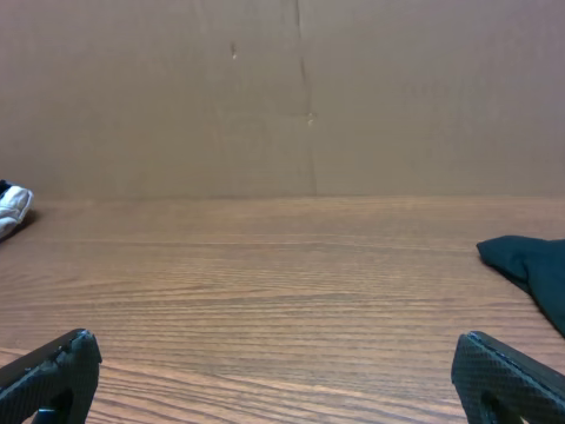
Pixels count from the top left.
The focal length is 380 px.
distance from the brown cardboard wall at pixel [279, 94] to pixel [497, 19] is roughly 295 millimeters
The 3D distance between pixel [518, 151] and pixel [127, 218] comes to 614 millimeters.
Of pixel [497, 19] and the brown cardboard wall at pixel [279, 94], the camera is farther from the brown cardboard wall at pixel [279, 94].
